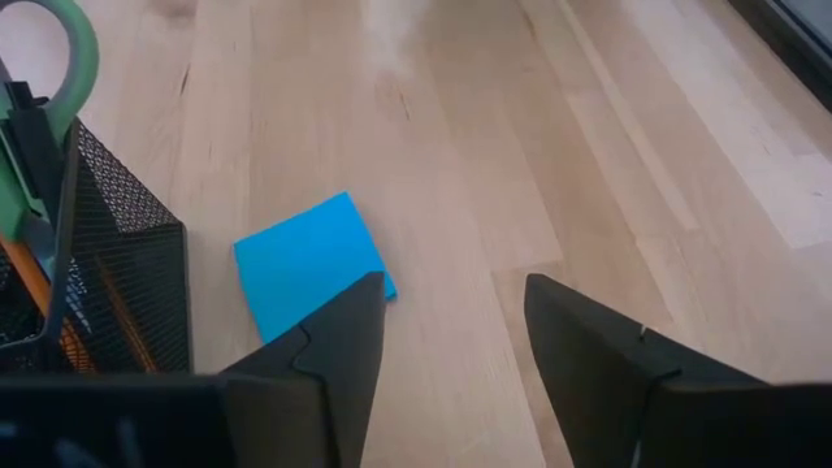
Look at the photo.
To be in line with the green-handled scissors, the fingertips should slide 17 centimetres to the left.
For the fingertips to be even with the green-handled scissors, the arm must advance 6 centimetres.
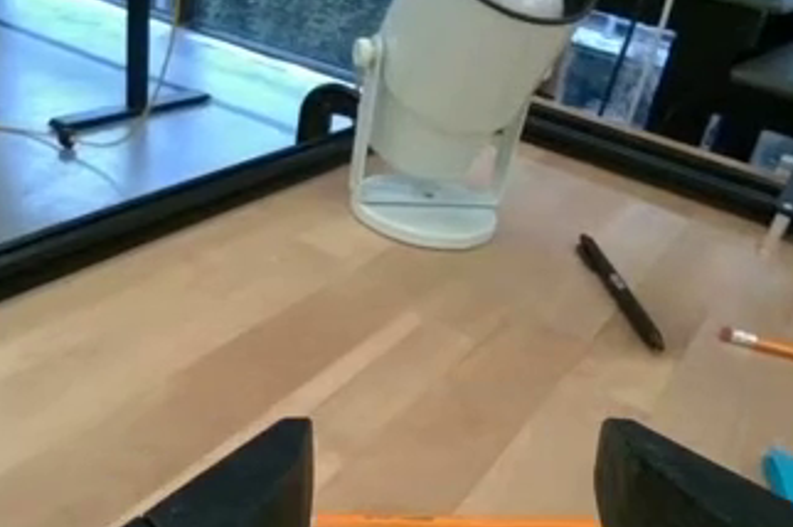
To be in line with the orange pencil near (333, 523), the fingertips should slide 2 centimetres to the left.
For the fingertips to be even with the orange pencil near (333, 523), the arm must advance 16 centimetres.
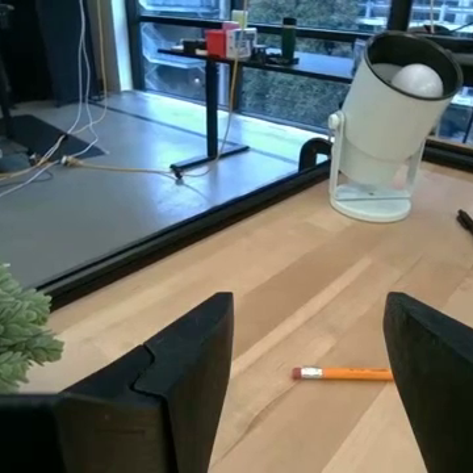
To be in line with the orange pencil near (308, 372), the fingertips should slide 2 centimetres to the right.
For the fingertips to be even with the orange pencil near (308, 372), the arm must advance 15 centimetres.
